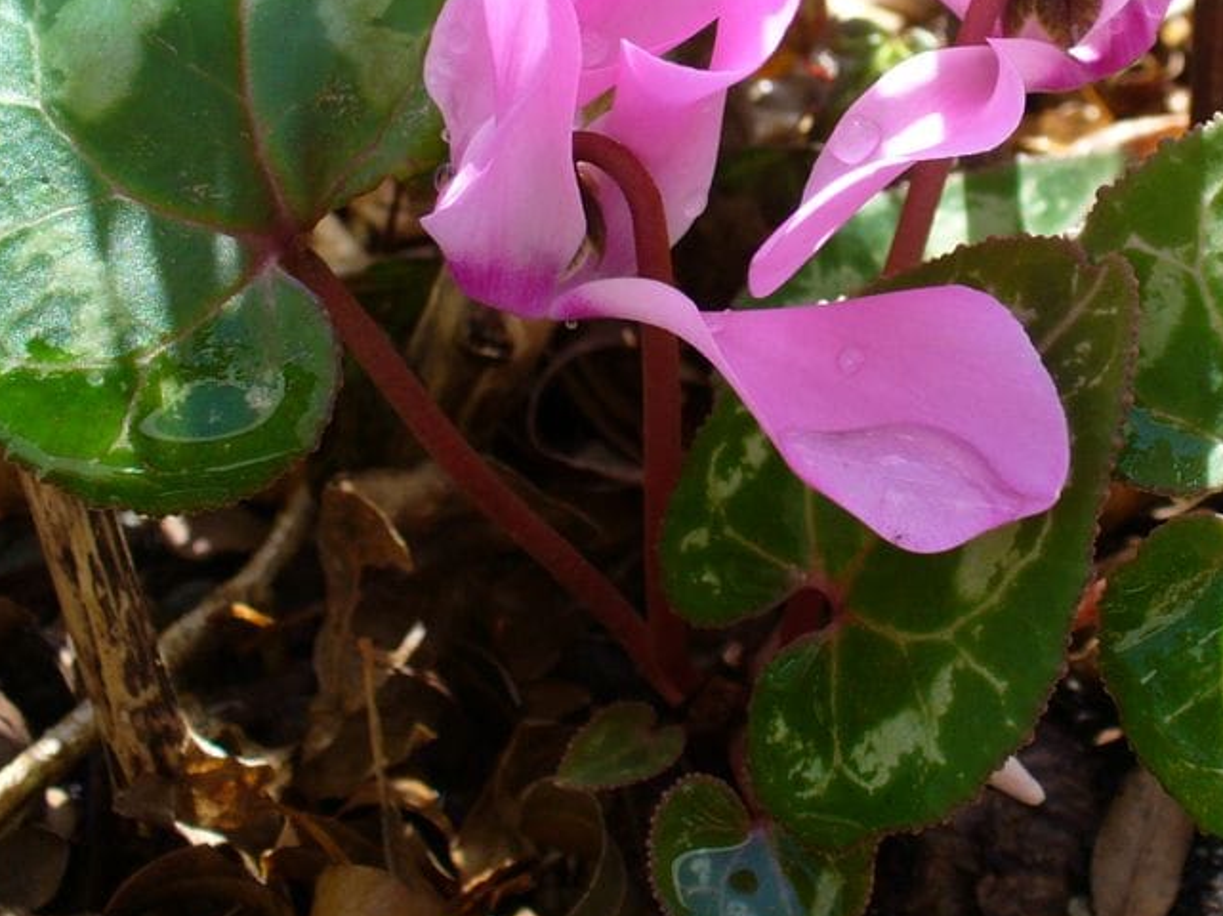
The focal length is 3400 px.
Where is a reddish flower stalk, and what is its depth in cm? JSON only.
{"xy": [653, 384], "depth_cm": 20.8}
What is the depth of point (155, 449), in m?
0.193
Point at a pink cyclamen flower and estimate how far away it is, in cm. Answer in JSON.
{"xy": [598, 42], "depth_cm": 19.3}
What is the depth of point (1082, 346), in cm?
19.1
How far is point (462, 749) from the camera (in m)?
0.234
